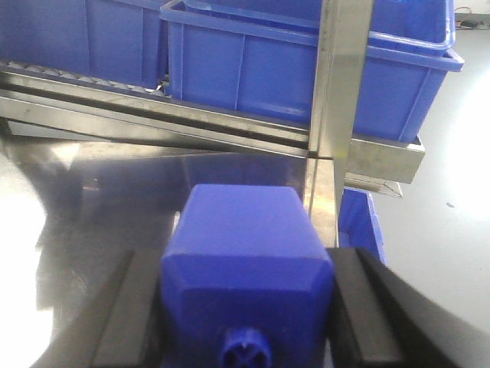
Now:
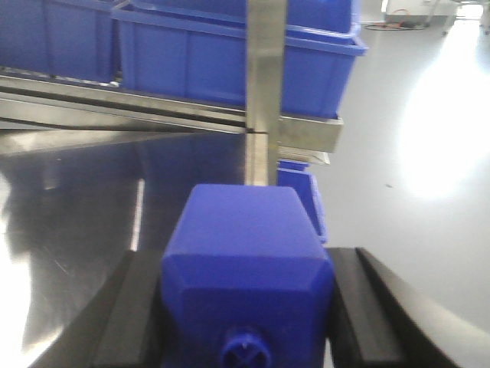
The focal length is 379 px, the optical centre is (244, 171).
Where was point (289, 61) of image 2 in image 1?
[365, 74]
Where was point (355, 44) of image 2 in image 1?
[449, 56]
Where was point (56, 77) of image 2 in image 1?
[97, 82]
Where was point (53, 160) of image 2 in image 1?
[88, 180]
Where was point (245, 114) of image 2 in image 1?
[308, 133]
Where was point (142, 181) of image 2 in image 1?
hidden
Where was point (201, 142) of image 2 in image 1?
[255, 166]
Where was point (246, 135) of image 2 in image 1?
[308, 158]
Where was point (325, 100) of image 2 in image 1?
[405, 121]
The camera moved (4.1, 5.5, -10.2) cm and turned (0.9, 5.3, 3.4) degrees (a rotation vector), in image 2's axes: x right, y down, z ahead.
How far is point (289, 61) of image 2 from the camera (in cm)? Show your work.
In image 1: (365, 74)
Lens distortion: small
With the camera's turn undone = (365, 74) rotated by (-0.9, -5.3, -3.4) degrees = (321, 77)
Parallax in x = 321 - 289 = 32 px
Pixels from centre = 321 - 244 = 77 px
Depth = (focal length * move right - pixels from centre * move ahead) / parallax = (379 * 4.1 - 77 * (-10.2)) / 32 = (1553.9 - (-785.4)) / 32 = 2339.3 / 32 = 73.1 cm
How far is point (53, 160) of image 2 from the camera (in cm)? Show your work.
In image 1: (88, 180)
Lens distortion: small
With the camera's turn undone = (88, 180) rotated by (-0.9, -5.3, -3.4) degrees = (46, 197)
Parallax in y = 197 - 160 = 37 px
Pixels from centre = 197 - 171 = 26 px
Depth = (focal length * move down - pixels from centre * move ahead) / parallax = (379 * 5.5 - 26 * (-10.2)) / 37 = (2084.5 - (-265.2)) / 37 = 2349.7 / 37 = 63.5 cm
